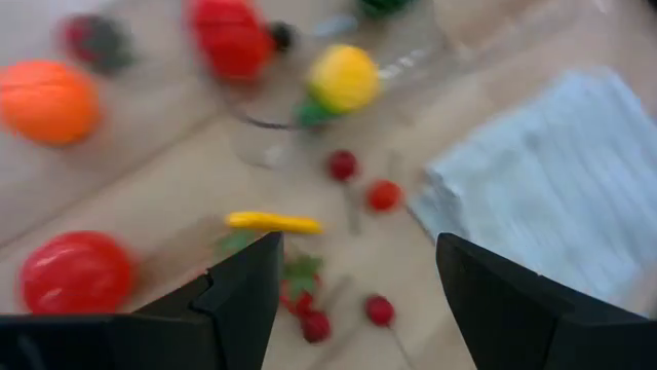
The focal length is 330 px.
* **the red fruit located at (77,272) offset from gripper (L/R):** Left: 148 millimeters.
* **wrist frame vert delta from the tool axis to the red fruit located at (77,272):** Down: 49 millimeters.
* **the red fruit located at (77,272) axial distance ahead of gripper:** 55 millimeters.
